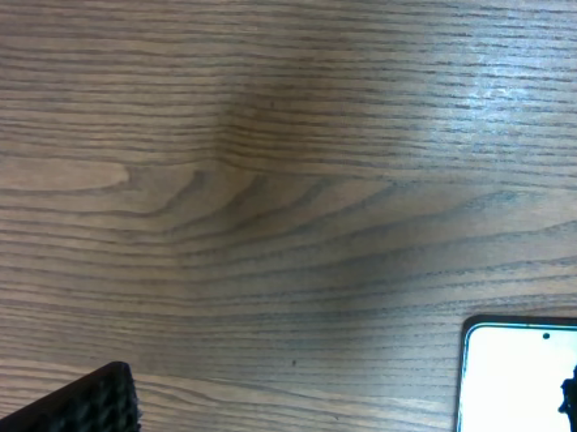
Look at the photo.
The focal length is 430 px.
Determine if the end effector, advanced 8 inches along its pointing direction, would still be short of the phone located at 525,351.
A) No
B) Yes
A) No

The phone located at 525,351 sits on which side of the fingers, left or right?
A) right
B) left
A) right

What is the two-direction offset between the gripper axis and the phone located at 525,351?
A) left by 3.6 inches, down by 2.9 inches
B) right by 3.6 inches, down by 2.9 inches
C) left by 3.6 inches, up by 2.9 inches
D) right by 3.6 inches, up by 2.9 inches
B) right by 3.6 inches, down by 2.9 inches

